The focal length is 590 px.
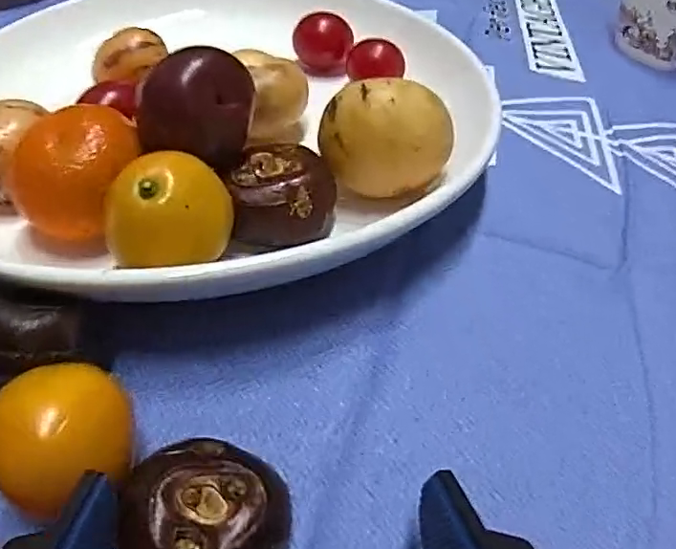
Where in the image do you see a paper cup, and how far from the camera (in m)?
(662,2), 0.331 m

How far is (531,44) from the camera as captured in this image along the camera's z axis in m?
0.361

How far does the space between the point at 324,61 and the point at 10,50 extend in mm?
167

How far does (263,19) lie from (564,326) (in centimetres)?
23.5

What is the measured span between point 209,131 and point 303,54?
126 mm

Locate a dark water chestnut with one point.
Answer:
(205, 529)

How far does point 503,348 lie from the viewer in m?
0.176

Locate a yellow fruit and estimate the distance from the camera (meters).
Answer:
[54, 432], 0.112 meters

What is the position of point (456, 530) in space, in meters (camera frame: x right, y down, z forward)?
(0.022, 0.044, 0.095)

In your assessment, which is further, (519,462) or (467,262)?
(467,262)

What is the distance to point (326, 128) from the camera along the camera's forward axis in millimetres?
187

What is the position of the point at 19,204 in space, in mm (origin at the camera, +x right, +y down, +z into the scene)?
(-100, -24, 166)

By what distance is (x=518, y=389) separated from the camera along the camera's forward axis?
0.165 m

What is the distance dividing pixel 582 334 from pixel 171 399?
0.131 metres

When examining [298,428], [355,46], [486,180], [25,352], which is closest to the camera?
[25,352]

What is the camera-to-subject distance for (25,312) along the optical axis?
135 mm

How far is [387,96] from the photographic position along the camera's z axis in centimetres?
17.9

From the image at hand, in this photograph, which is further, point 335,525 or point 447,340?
point 447,340

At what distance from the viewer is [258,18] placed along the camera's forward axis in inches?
12.25

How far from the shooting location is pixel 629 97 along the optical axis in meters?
0.320
